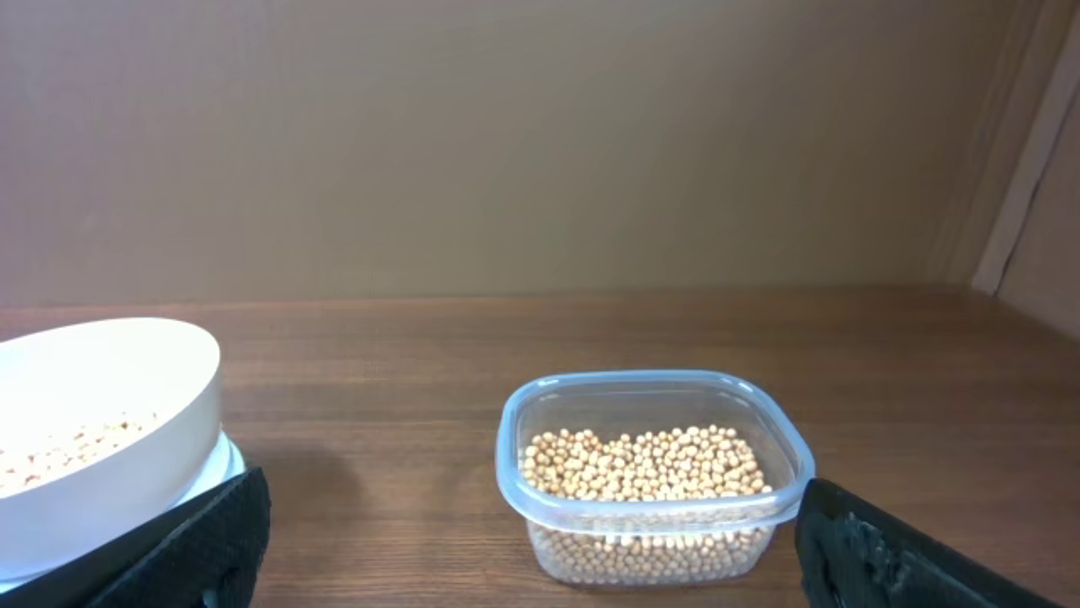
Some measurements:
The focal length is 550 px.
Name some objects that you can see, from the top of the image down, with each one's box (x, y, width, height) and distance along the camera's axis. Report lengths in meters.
1. white bowl: [0, 318, 219, 261], 0.345 m
2. clear plastic container: [496, 370, 319, 216], 0.261 m
3. beige soybean: [0, 412, 159, 85], 0.297 m
4. beige soybean: [521, 426, 252, 160], 0.328 m

